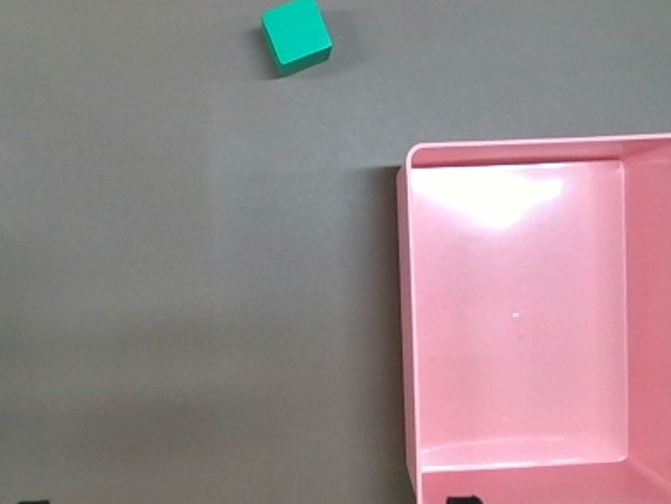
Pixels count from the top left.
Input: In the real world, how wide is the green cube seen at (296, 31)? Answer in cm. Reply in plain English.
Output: The green cube seen at (296, 31) has a width of 5.1 cm.
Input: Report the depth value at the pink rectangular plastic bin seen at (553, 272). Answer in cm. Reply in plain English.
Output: The distance between the lens and the pink rectangular plastic bin seen at (553, 272) is 64.2 cm.
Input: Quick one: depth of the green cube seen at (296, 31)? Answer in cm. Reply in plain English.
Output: From the lens, the green cube seen at (296, 31) is about 58.1 cm away.
